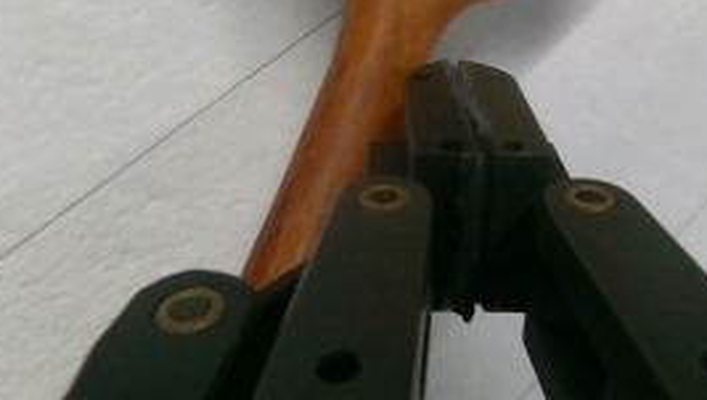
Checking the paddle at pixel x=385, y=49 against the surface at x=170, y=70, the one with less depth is the paddle at pixel x=385, y=49.
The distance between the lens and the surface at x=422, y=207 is 0.08 m.
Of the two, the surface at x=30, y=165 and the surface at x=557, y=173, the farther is the surface at x=30, y=165.
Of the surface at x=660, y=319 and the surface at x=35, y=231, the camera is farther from the surface at x=35, y=231.
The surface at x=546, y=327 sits 0.08 m from the camera.
